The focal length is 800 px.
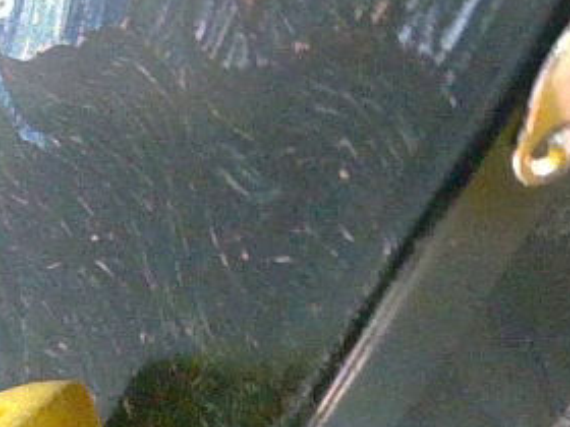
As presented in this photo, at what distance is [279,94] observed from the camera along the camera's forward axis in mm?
74

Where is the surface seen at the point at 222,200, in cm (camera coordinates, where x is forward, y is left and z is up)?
(8.2, 0.6, 0.1)

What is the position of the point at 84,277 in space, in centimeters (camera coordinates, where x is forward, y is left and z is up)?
(10.4, 2.4, -0.8)

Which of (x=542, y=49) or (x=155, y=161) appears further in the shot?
(x=155, y=161)

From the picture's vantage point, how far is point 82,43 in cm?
10.1

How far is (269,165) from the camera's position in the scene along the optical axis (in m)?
0.076

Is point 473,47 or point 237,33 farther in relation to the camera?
point 237,33

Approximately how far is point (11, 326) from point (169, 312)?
0.129ft

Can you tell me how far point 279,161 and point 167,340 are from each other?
0.027 metres

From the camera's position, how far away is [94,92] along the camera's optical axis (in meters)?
0.099

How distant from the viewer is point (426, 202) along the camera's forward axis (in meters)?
0.062

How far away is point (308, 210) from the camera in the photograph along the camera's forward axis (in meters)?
0.072

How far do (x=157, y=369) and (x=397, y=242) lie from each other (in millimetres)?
39

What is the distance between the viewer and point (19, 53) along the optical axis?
11.4 cm

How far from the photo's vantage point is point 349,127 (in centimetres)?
6.8

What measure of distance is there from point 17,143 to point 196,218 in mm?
42

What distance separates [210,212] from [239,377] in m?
0.016

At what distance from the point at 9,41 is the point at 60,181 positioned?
0.95 inches

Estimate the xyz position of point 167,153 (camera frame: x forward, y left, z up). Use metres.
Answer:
(0.089, 0.012, 0.007)

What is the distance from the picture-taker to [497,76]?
0.183 feet
